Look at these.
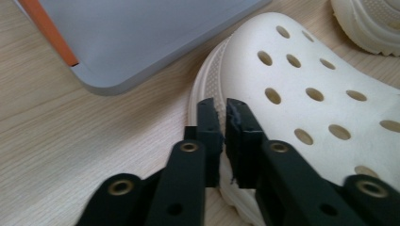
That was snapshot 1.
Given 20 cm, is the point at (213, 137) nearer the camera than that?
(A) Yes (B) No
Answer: A
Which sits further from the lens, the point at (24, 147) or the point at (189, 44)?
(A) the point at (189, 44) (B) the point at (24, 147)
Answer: A
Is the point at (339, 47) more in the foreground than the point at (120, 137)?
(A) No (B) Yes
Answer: A
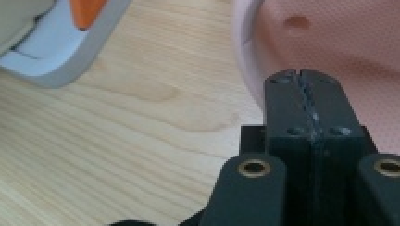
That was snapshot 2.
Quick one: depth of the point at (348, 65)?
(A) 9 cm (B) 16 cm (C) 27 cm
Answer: B
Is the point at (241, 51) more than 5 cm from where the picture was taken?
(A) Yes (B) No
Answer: A
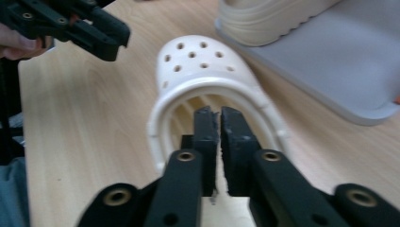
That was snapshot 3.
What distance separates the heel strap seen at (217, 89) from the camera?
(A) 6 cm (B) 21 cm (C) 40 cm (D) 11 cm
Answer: D
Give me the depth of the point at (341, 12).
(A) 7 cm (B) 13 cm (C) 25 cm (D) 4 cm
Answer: C
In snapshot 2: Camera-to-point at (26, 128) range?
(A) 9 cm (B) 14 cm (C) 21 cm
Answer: C
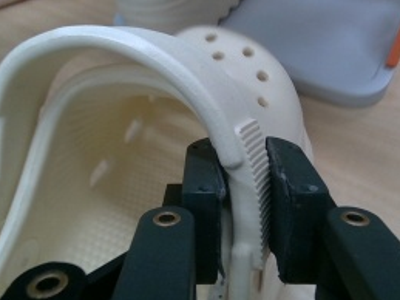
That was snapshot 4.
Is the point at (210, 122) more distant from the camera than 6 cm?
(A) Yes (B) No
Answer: A
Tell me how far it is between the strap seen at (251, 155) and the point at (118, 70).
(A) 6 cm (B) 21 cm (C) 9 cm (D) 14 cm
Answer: A
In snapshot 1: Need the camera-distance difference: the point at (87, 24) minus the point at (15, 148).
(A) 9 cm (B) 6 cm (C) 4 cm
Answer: C
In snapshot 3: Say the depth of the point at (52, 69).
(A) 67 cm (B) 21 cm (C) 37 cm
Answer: C
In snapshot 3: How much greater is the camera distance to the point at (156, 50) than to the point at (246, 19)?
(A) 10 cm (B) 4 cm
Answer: A
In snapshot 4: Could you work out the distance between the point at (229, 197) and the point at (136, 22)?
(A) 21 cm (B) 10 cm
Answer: A
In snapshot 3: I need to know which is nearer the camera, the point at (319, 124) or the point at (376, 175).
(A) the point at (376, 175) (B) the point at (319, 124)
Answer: A
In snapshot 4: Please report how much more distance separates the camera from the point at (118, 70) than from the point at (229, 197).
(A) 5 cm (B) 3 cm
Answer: B
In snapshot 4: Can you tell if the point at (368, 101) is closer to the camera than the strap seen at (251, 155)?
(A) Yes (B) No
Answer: B
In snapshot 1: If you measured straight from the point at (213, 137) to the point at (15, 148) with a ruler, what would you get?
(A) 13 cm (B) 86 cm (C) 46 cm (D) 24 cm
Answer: A
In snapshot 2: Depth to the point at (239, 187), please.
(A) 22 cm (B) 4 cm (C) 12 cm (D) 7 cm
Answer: D
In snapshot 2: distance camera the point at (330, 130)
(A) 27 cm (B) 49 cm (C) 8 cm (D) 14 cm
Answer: C
